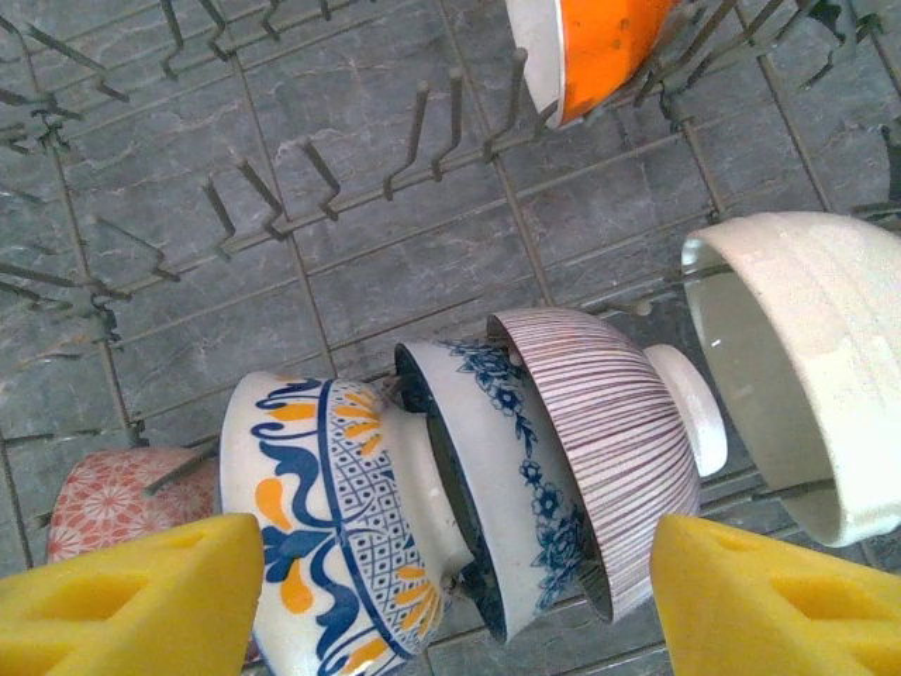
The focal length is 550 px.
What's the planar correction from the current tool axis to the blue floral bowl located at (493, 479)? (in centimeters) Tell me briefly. Shift 1.0 cm right and 3.4 cm down.
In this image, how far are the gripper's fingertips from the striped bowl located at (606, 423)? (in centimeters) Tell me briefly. 7.1 cm away.
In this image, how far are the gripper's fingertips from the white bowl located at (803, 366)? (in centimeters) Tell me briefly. 10.4 cm away.
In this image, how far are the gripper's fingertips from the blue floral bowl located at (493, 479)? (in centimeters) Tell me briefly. 6.5 cm away.
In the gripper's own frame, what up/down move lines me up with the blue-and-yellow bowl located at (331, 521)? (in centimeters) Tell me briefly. Move the gripper 3.4 cm down.
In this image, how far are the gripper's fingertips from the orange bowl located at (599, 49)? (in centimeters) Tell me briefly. 16.7 cm away.
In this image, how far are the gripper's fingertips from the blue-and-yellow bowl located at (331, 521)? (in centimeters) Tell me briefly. 6.1 cm away.
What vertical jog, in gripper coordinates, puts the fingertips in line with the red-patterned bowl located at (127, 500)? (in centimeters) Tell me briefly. Go 6.1 cm down.
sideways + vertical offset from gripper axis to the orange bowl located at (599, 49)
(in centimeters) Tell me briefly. Move the gripper 4.8 cm right and 7.8 cm up.
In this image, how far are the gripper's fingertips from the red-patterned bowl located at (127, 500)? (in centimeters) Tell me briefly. 14.9 cm away.
